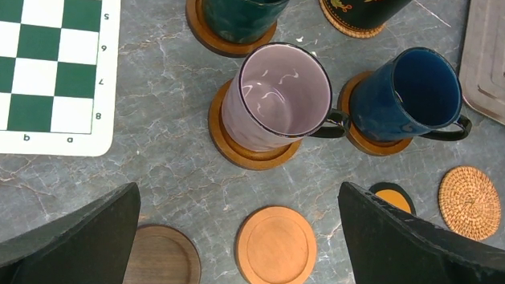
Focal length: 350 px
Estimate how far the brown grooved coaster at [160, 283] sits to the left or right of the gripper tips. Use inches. left: 3.0 inches
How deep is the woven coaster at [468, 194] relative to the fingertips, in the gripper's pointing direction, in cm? 15.8 centimetres
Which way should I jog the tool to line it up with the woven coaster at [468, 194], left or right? right
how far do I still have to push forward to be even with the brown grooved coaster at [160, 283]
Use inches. 1.1 inches
